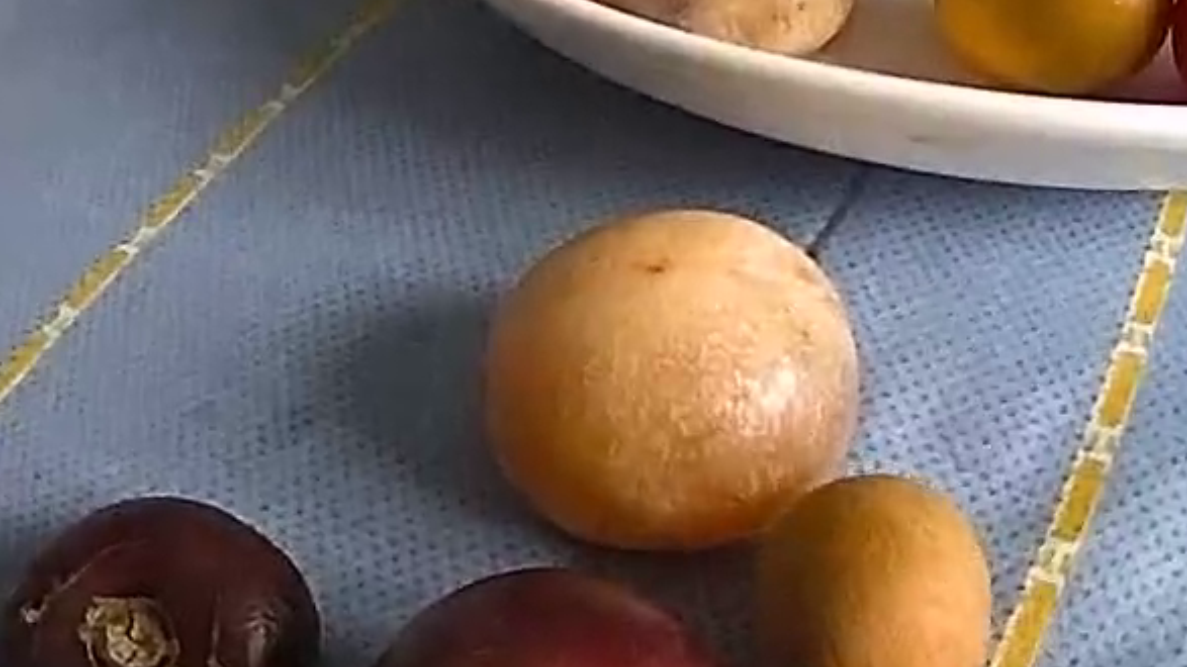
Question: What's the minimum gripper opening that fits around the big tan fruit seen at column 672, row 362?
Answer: roughly 0.044 metres

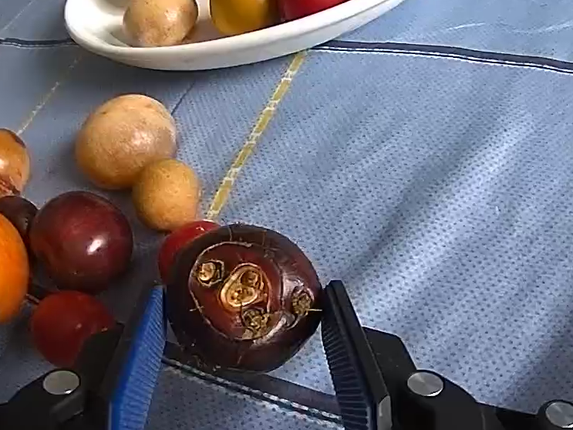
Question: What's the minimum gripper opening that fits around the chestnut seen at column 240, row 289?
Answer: roughly 0.039 metres

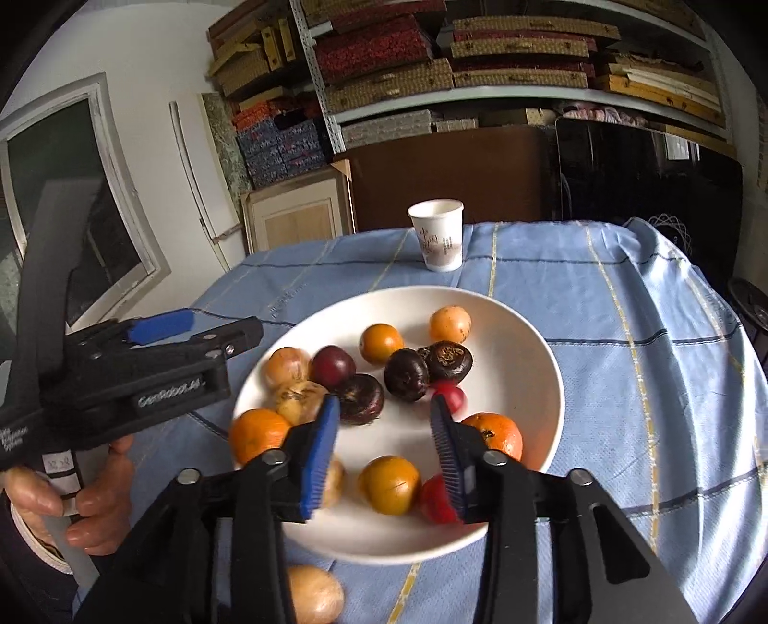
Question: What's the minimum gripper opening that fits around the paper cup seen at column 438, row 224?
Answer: roughly 0.059 metres

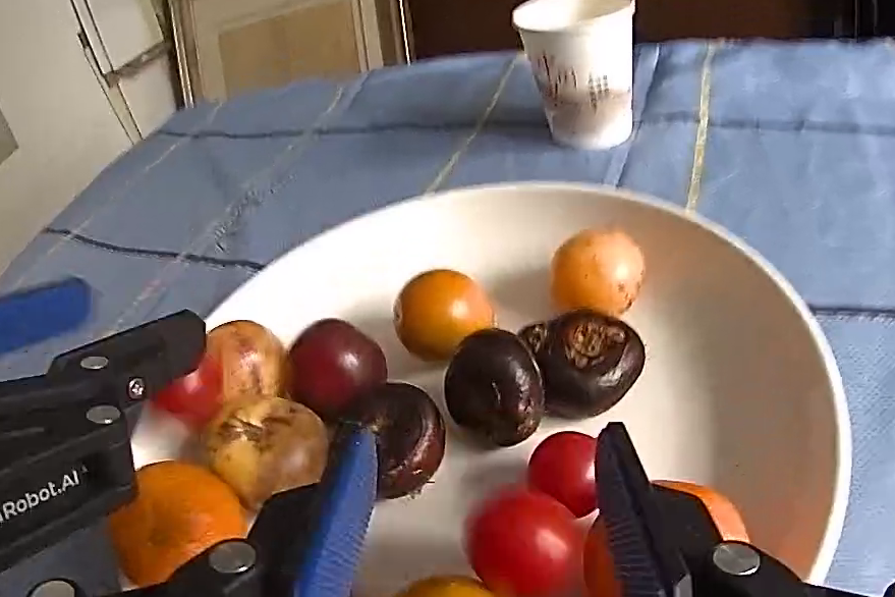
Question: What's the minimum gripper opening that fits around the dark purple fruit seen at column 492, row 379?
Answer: roughly 0.035 metres

